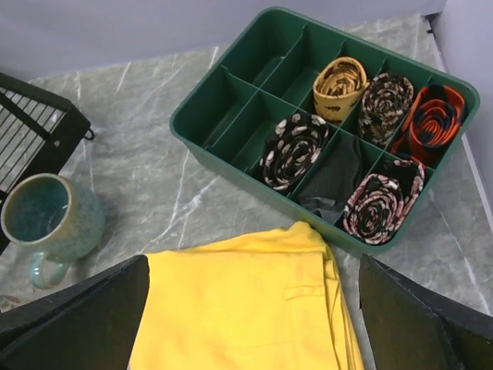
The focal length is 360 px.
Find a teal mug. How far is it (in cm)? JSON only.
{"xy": [52, 216], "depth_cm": 50.3}
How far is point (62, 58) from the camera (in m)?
0.592
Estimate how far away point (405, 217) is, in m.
0.374
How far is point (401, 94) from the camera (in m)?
0.436
